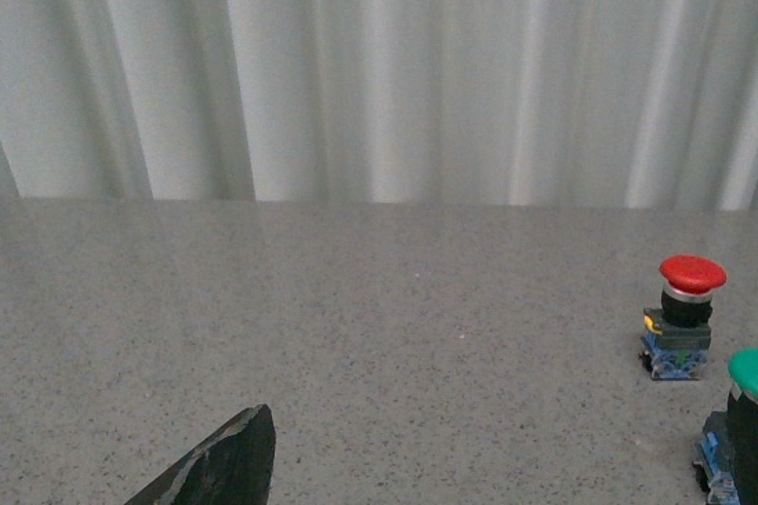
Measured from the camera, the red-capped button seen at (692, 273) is 331 millimeters away.
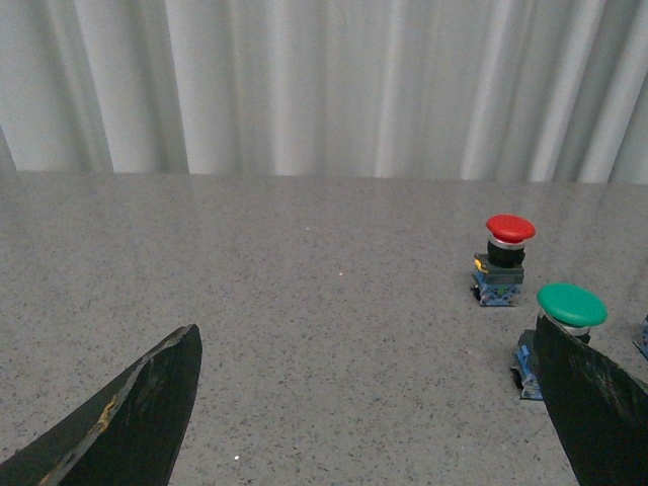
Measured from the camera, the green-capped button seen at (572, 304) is 245 millimeters away.
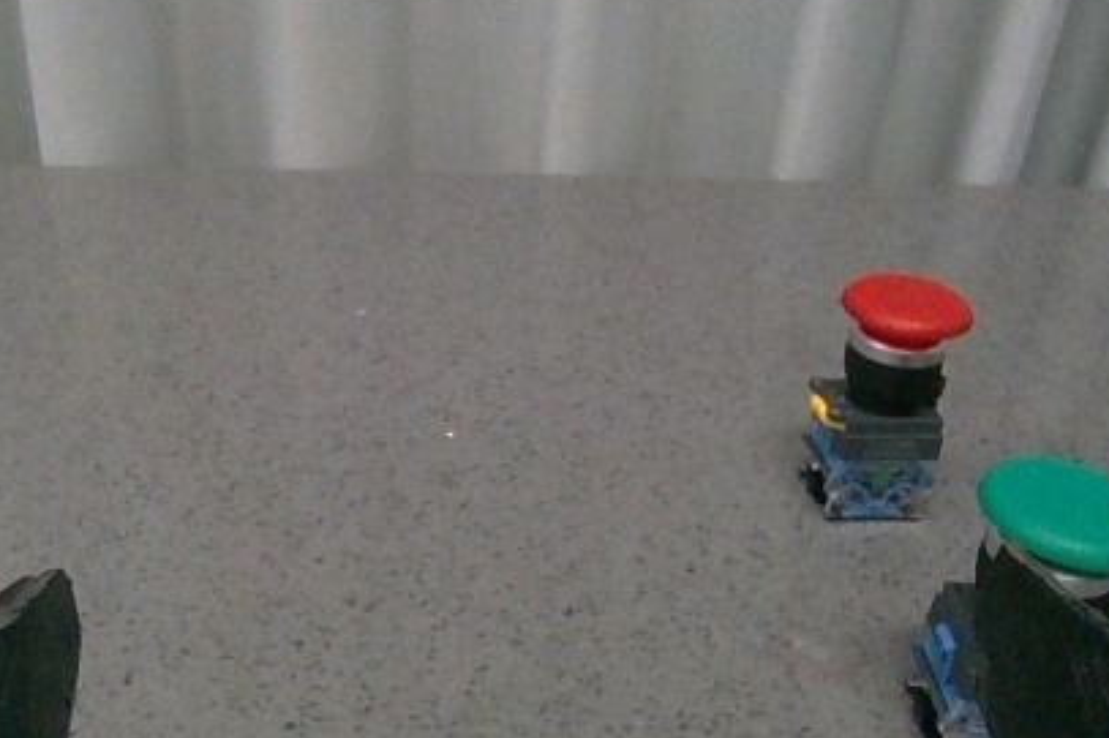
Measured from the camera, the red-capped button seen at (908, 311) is 330 millimeters away.
